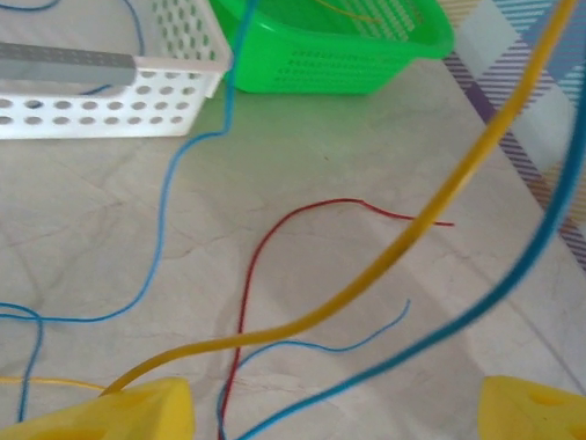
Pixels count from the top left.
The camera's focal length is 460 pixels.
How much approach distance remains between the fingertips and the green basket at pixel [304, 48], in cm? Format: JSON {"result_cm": 31.0}
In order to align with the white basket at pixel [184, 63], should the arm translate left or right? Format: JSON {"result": "left"}
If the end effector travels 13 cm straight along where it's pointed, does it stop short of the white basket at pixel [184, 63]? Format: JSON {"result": true}
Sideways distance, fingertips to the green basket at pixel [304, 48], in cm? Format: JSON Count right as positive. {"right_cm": -2.1}
